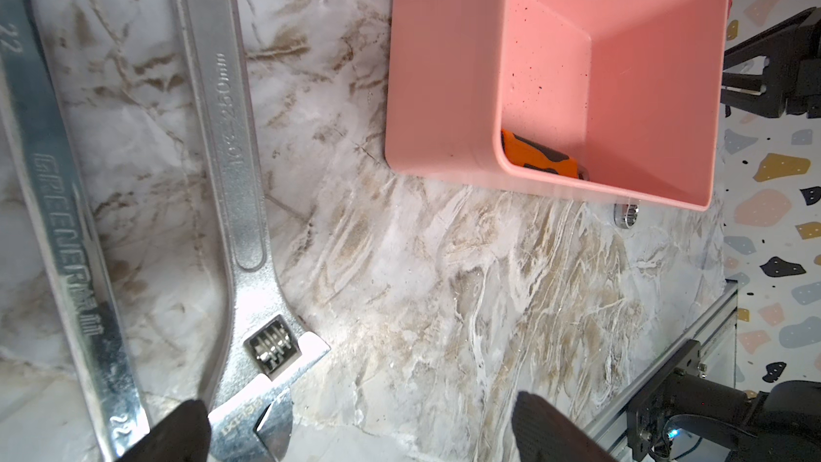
fingertips to the salmon-pink storage box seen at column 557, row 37, forward component along the gripper's axis only in centimeters? A rough figure will do. Digits only. 24
How far to go forward till I'm level with the wrench seen at column 271, row 348 in centimeters? A rough figure will do. Digits only. 5
Before grasping the salmon-pink storage box, what lateral and vertical alignment move is needed in centimeters? A rough figure will do. Digits only. Use signs: + is right and down. +16, -10
